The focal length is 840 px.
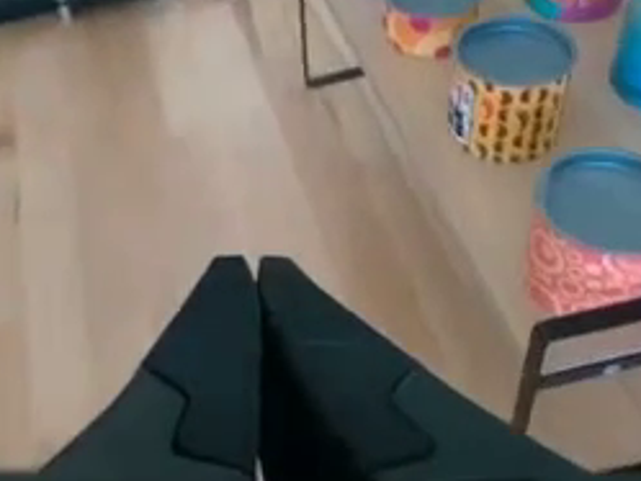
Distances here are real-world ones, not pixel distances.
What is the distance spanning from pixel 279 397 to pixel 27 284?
602 millimetres

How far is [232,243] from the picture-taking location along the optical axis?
66.2 centimetres

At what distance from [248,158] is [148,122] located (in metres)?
0.110

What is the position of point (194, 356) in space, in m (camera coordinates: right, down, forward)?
(-0.011, 0.010, 0.074)

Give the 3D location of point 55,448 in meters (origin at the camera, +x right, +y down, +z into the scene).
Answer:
(-0.179, 0.141, 0.553)

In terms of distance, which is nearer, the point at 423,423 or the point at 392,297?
the point at 423,423

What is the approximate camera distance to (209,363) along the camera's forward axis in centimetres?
7.3

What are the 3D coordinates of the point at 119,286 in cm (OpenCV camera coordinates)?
(-15.7, 3.7, 63.8)

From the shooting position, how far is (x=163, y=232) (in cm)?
67.0

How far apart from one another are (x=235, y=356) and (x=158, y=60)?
0.781 m

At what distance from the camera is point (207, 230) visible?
0.671 meters

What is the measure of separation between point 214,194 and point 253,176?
38mm

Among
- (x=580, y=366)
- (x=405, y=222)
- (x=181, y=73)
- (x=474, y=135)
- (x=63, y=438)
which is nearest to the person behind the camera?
(x=580, y=366)

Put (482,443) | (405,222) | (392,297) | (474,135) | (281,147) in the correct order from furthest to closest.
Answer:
(281,147) → (405,222) → (392,297) → (474,135) → (482,443)

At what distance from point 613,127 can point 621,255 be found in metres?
0.149

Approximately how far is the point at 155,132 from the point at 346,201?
0.192 meters

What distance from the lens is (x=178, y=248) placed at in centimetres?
66.0

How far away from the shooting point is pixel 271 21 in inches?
33.32

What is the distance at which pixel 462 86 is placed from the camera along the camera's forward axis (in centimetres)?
47.7

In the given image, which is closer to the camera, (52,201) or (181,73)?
(52,201)

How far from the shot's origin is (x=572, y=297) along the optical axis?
1.368 feet

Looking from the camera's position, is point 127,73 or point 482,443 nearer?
point 482,443

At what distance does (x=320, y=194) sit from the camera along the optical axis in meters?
0.691
